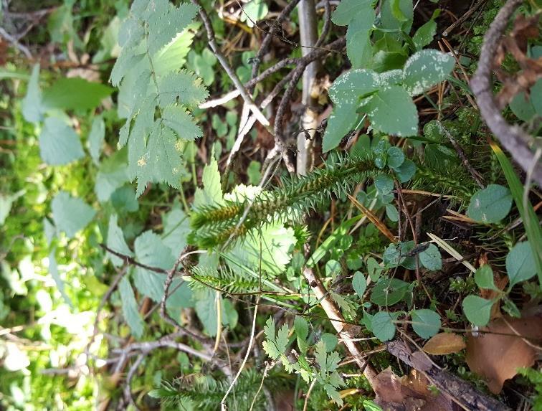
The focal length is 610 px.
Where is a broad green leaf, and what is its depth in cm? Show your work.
Location: (74, 94)
Edge pixels: (43, 96), (112, 92)
Size in the image = √((112 - 43)² + (96 - 92)²) = 69 px
Real size ≈ 5.4 cm
Depth = focal length × real size / size in the image = 610 × 5.4 / 69 = 47.7 cm
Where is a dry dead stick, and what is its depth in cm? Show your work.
Location: (339, 324)
Edge pixels: (306, 267), (373, 383)
Size in the image = √((373 - 306)² + (383 - 267)²) = 134 px
Real size ≈ 6.5 cm
Depth = focal length × real size / size in the image = 610 × 6.5 / 134 = 29.6 cm
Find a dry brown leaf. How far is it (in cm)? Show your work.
Location: (444, 343)
Edge pixels: (423, 347), (464, 341)
Size in the image = √((464 - 423)² + (347 - 341)²) = 41 px
Real size ≈ 1.7 cm
Depth = focal length × real size / size in the image = 610 × 1.7 / 41 = 25.3 cm
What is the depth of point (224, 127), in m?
0.42
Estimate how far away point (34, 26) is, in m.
0.58
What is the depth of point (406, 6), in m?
0.27
